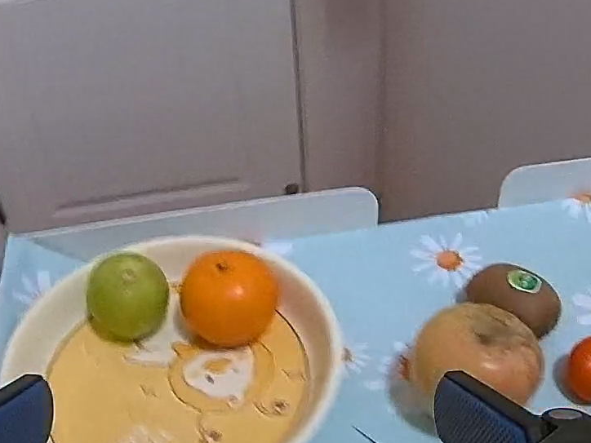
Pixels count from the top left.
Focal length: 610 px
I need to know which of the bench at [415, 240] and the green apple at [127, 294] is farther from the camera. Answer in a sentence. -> Between the bench at [415, 240] and the green apple at [127, 294], the more distant from the lens is the bench.
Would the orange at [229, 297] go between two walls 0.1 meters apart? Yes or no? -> yes
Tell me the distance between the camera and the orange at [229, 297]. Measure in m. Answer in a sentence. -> Seen from the camera, the orange at [229, 297] lies at a depth of 0.358 meters.
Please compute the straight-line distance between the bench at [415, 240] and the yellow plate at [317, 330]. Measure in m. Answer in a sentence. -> The vector from the bench at [415, 240] to the yellow plate at [317, 330] has a length of 0.133 meters.
